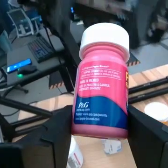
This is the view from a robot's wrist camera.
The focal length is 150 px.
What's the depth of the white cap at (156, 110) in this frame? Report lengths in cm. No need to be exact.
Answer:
Looks like 29 cm.
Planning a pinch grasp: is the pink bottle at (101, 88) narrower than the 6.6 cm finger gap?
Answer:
Yes.
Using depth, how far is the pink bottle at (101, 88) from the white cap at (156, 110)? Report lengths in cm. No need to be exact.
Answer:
About 24 cm, straight-line.
